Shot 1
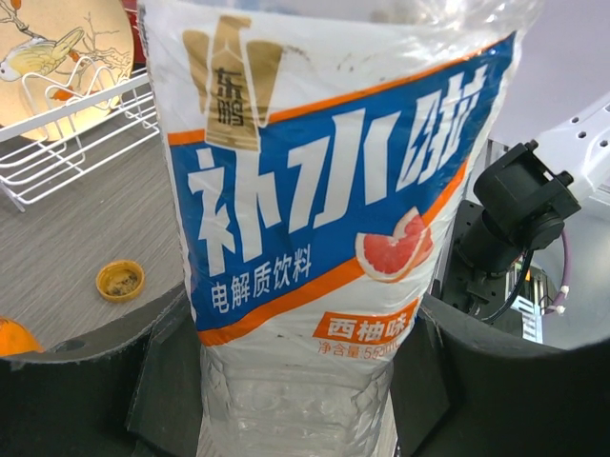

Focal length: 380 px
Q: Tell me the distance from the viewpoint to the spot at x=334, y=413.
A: ~9.9 centimeters
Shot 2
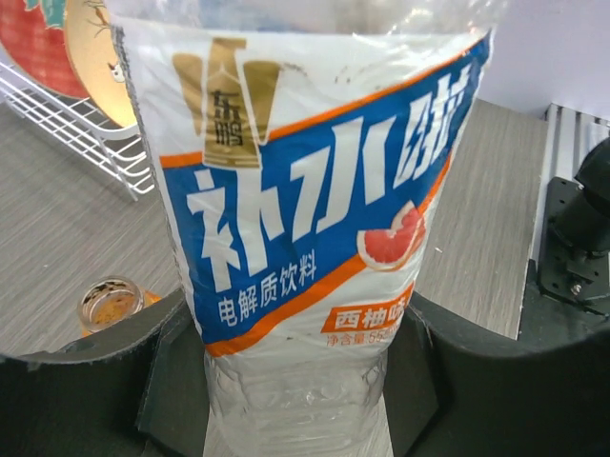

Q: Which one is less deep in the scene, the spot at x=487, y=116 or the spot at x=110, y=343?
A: the spot at x=110, y=343
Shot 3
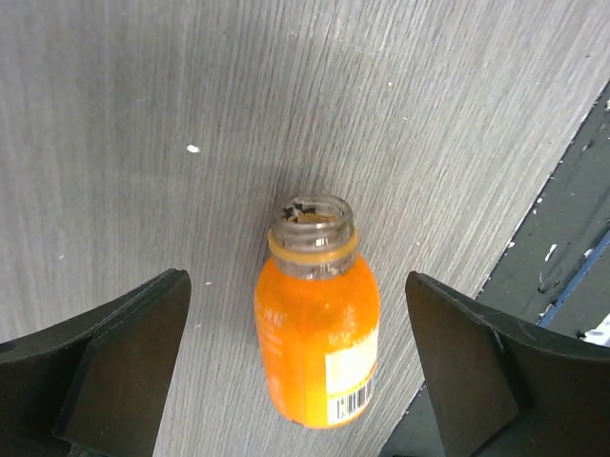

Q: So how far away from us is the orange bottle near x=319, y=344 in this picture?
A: ~15.4 centimeters
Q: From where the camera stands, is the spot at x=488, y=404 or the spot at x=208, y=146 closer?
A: the spot at x=488, y=404
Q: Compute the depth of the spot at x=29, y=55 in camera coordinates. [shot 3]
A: ~14.9 centimeters
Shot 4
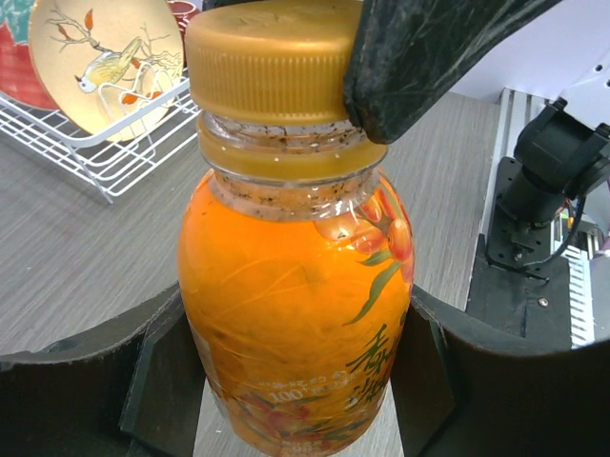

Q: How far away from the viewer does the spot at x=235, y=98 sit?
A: ~6.1 centimeters
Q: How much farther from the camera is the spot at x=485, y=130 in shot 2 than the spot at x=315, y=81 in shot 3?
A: 40.0 centimeters
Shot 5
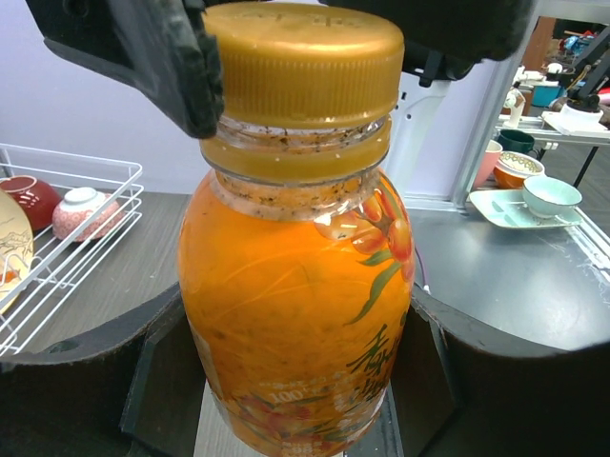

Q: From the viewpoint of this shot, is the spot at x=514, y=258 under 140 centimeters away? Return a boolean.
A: true
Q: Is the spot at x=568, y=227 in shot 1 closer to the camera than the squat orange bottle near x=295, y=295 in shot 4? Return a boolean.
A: false
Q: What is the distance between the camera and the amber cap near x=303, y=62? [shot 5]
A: ~5.5 centimeters
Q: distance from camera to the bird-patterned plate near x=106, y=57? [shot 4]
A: ~44.6 centimeters
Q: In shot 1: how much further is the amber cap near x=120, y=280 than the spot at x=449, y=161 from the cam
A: ~29.0 centimeters
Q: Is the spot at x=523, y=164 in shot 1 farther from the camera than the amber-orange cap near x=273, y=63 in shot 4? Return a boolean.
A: true
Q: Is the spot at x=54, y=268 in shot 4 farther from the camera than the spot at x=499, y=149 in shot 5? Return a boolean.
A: false
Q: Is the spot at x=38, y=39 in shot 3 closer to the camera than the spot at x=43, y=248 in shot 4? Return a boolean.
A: true
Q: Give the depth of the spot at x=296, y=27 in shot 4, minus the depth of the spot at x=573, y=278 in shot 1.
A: -42.0 centimeters
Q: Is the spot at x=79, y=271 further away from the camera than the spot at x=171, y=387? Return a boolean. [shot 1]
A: true
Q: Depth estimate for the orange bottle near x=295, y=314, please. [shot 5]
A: ~7.7 centimeters
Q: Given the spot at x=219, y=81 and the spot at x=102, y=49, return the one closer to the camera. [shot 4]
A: the spot at x=219, y=81
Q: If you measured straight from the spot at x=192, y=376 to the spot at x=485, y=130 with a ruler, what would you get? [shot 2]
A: ~58.6 centimeters
